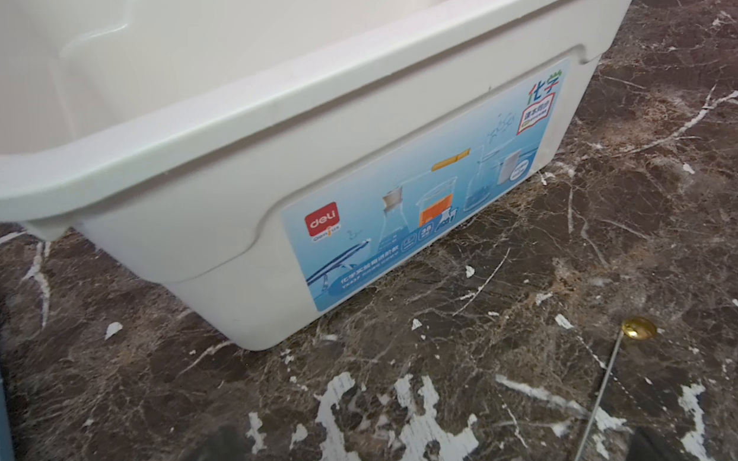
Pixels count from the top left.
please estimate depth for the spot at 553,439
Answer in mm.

Approx. 209 millimetres.

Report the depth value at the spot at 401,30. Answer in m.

Approx. 0.128 metres.

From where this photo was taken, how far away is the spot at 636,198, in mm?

Approx. 291 millimetres.

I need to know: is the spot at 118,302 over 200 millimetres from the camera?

Yes.

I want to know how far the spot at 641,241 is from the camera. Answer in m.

Approx. 0.269 metres.

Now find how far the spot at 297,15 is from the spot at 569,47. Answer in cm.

Approx. 21.4 centimetres.

